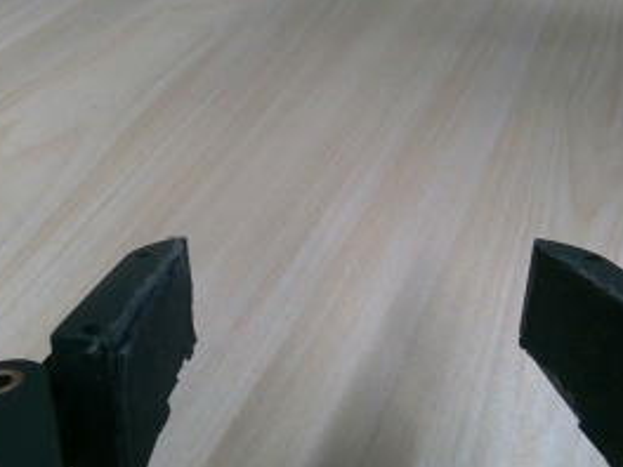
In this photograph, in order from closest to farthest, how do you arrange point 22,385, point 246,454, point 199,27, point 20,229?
point 22,385 → point 246,454 → point 20,229 → point 199,27

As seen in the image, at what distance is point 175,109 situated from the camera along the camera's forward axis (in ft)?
0.619

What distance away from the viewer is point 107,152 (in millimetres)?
174

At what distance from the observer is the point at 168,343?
8.5 centimetres

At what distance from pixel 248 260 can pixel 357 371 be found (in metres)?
0.046

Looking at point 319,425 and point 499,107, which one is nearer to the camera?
point 319,425

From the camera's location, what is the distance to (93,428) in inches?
2.65

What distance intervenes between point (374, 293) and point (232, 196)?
0.056 m

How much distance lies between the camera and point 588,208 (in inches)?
6.99

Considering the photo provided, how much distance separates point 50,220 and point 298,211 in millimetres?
77

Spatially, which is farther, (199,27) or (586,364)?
(199,27)

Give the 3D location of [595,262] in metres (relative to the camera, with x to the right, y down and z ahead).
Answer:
(0.049, 0.005, 0.087)

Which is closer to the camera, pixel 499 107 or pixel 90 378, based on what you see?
pixel 90 378

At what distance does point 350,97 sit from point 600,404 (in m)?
0.148

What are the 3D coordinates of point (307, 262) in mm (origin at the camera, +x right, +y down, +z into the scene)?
(-1, 9, 156)

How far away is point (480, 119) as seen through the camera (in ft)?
0.654

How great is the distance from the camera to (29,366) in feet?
0.221

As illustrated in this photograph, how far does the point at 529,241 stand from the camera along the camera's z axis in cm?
16.7

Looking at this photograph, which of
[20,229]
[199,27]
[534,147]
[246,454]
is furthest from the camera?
[199,27]

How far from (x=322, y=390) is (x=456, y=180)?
3.52 inches

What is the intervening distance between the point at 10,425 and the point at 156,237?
102mm

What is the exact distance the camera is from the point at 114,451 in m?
0.068

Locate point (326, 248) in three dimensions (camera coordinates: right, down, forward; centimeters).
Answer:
(0.5, 0.5, 15.9)
